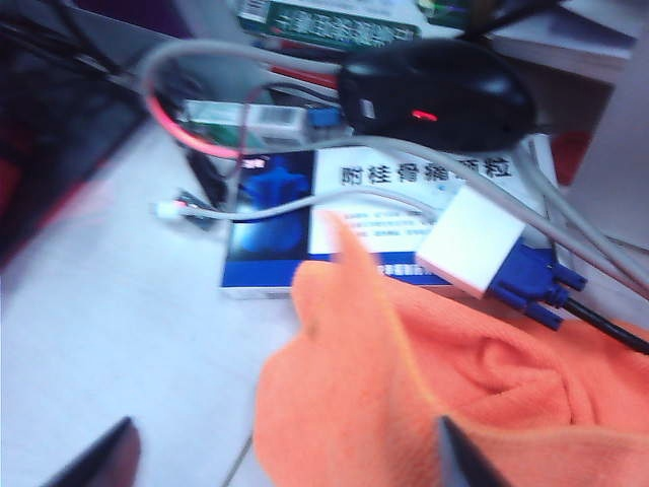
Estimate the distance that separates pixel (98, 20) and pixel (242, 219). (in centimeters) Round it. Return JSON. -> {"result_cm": 18}
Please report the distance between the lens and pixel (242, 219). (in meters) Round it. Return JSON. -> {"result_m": 0.29}
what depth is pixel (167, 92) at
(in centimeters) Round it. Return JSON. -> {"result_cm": 36}
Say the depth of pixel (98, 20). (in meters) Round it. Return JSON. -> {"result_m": 0.32}
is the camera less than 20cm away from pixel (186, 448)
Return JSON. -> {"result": false}
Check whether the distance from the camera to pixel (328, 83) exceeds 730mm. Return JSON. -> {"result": false}
